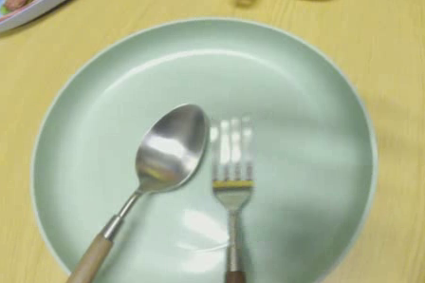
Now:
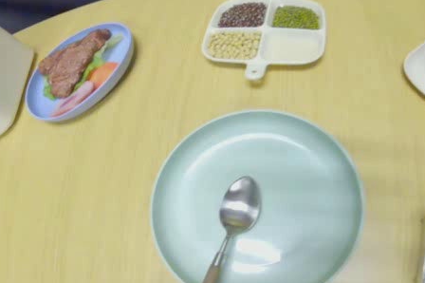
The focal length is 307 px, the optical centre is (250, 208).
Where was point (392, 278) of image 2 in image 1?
out of view
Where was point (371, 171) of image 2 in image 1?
[386, 135]
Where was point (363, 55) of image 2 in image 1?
[392, 5]
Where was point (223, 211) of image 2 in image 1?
[143, 151]
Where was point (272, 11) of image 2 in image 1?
out of view
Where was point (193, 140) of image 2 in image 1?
[130, 47]
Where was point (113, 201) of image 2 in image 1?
[13, 129]
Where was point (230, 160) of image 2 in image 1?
[176, 80]
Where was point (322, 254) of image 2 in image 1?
[287, 249]
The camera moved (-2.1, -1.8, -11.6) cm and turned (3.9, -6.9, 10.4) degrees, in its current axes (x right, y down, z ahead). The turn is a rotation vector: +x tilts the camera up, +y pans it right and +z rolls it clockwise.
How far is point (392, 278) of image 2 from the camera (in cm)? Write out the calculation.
In image 1: out of view, so can't triangulate
Estimated depth ≈ 26.4 cm
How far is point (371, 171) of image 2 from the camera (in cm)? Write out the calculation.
In image 1: (386, 135)
Lens distortion: too large to triangulate
Estimated depth ≈ 29.4 cm
